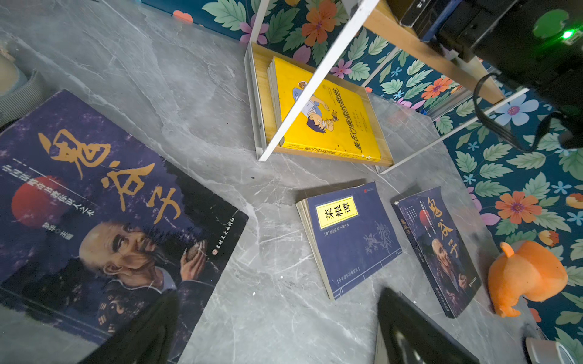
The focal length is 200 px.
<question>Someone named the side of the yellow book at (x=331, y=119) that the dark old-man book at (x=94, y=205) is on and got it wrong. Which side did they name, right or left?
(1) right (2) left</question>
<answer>1</answer>
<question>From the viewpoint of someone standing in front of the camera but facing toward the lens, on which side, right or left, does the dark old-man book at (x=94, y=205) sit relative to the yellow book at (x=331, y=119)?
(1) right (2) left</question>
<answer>1</answer>
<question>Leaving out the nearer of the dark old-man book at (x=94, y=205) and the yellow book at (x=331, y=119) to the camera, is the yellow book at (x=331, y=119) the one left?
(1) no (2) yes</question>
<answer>2</answer>
